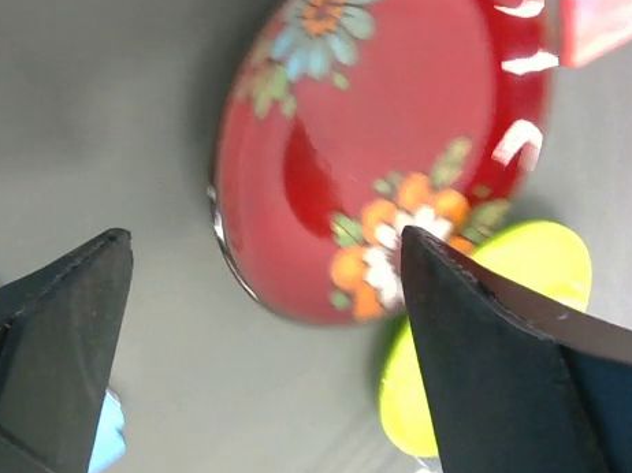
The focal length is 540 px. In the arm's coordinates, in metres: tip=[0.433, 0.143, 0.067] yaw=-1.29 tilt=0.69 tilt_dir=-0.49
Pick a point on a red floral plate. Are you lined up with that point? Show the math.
Red floral plate: at (387, 103)
Going straight down, the gripper lands at: (211, 194)
Error right in the picture ≈ 0.075 m
Error up in the picture ≈ 0.021 m
Picture right, in the arm's axes = (cos(yaw), sin(yaw)) = (cos(-1.29), sin(-1.29)) = (0.277, -0.961)
Picture up, in the arm's axes = (-sin(yaw), cos(yaw)) = (0.961, 0.277)
Move = error right × picture right + error up × picture up = 0.075 × (0.277, -0.961) + 0.021 × (0.961, 0.277) = (0.041, -0.066) m
New position = tip + move = (0.433, 0.143) + (0.041, -0.066) = (0.474, 0.077) m
Length of the move = √(0.041² + (-0.066)²) = 0.078 m
Lined up (within 0.02 m)? 0.078 ≥ 0.02, so no
